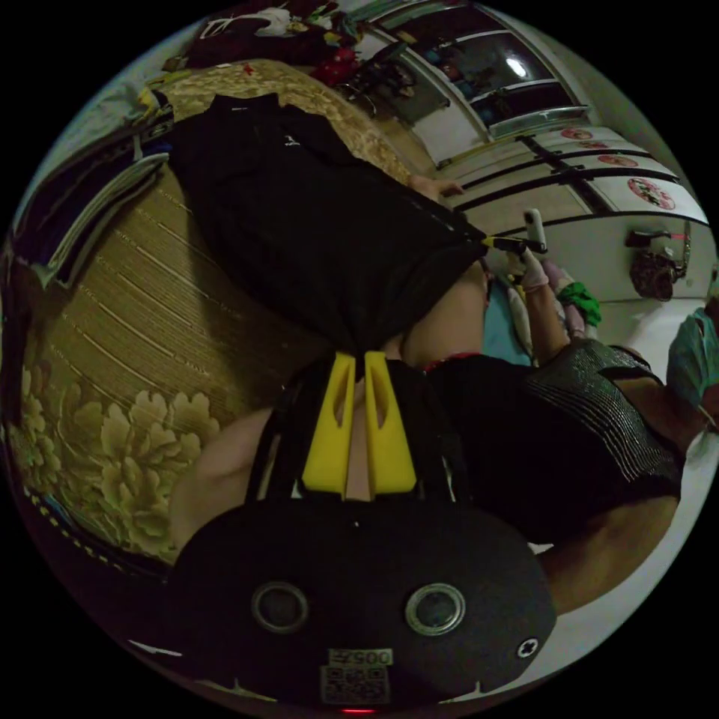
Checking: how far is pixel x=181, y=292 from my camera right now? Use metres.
Around 0.275 m.

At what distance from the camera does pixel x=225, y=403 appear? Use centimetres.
Around 33.4 cm.

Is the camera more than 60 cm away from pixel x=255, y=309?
No

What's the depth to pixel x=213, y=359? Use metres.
Looks like 0.320 m.

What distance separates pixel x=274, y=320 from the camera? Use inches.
15.5 in from the camera.

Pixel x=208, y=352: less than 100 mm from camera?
No

